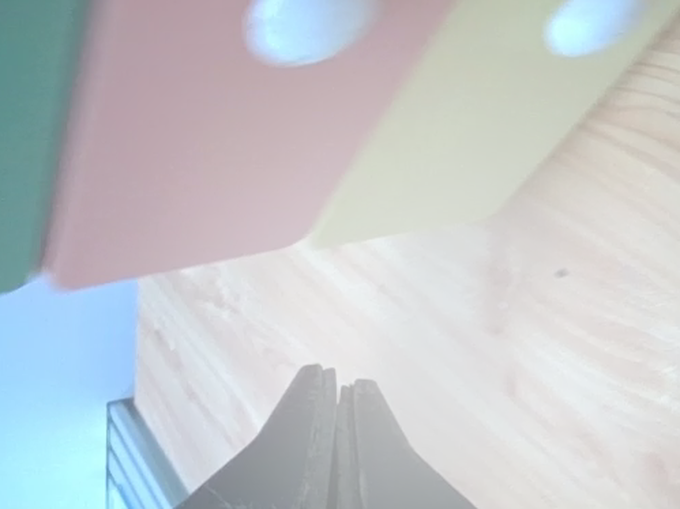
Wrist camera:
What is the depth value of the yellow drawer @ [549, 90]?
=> around 0.215 m
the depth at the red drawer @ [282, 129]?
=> around 0.180 m
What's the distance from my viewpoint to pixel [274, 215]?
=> around 0.210 m
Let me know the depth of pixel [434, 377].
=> around 0.328 m
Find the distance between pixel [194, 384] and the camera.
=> around 0.540 m
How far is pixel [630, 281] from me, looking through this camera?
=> around 0.243 m
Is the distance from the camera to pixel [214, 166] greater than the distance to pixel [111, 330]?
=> no
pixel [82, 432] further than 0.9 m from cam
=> no
